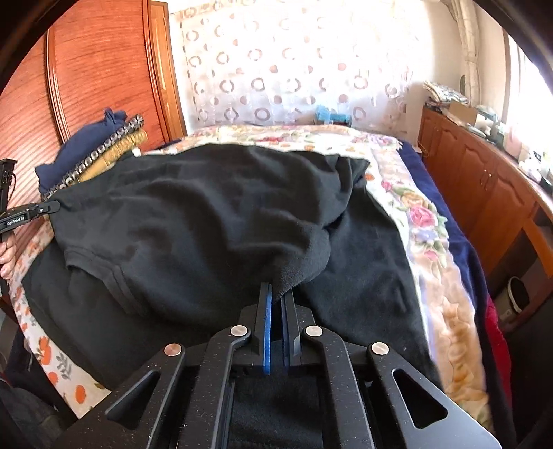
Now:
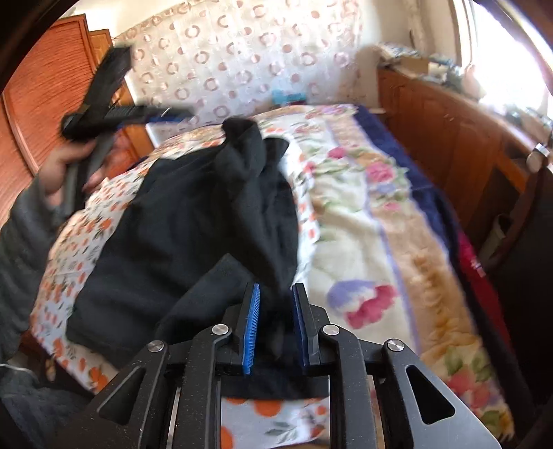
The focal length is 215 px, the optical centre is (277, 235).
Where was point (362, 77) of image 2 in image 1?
[407, 113]
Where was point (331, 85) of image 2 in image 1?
[376, 113]
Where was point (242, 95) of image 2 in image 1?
[286, 103]
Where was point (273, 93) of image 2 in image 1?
[318, 108]
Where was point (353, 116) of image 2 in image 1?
[397, 151]
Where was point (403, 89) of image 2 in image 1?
[446, 133]
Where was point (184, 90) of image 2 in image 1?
[229, 83]
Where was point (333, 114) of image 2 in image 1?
[378, 144]
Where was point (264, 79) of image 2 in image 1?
[312, 92]
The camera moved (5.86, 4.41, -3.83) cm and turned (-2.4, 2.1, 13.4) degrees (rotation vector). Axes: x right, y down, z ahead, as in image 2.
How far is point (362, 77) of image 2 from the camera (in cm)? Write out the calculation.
Match in image 1: (407, 113)
Lens distortion: too large to triangulate
Depth ≈ 141.1 cm
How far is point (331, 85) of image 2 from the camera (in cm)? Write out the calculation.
Match in image 1: (376, 113)
Lens distortion: too large to triangulate
Depth ≈ 150.4 cm
